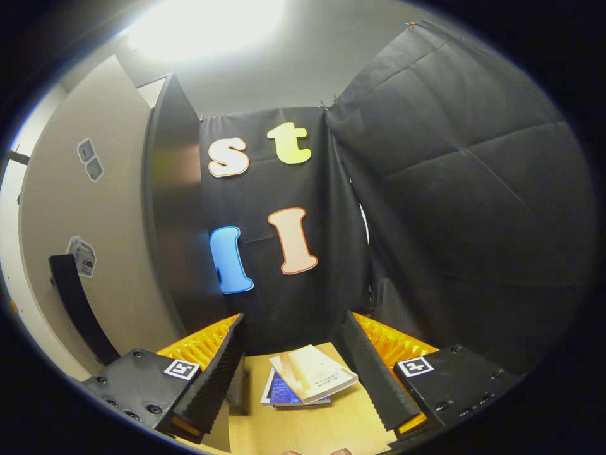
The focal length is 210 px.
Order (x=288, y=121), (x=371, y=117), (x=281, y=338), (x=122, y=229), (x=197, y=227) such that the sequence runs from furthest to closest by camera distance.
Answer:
(x=288, y=121) → (x=281, y=338) → (x=371, y=117) → (x=197, y=227) → (x=122, y=229)

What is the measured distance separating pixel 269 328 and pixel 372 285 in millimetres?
515

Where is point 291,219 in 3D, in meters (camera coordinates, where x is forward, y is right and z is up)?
(0.858, -0.050, 0.038)

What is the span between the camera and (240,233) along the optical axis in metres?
0.78

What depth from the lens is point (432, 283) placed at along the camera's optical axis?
0.54 m

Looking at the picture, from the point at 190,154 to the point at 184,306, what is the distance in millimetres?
463

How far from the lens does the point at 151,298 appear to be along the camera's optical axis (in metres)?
0.23

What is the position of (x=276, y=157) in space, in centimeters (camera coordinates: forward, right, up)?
(89.0, -12.3, 37.3)

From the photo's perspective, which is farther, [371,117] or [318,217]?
[318,217]

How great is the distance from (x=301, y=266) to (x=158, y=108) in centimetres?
80.4

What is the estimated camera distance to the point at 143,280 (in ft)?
0.73

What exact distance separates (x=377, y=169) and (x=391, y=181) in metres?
0.09

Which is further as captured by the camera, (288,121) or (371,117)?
(288,121)

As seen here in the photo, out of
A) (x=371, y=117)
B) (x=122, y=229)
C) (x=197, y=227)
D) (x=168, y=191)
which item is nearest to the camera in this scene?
(x=122, y=229)

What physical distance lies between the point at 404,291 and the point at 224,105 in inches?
54.60

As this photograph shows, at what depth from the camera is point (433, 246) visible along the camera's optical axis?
517mm

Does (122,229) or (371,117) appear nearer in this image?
(122,229)

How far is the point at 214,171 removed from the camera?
781 mm

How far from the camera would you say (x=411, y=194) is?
1.837ft

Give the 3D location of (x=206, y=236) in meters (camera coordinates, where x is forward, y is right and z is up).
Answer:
(0.557, -0.292, -0.028)

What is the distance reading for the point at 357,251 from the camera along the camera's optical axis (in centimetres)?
87.8

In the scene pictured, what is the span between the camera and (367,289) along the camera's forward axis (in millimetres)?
855

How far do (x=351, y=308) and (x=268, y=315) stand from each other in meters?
0.38
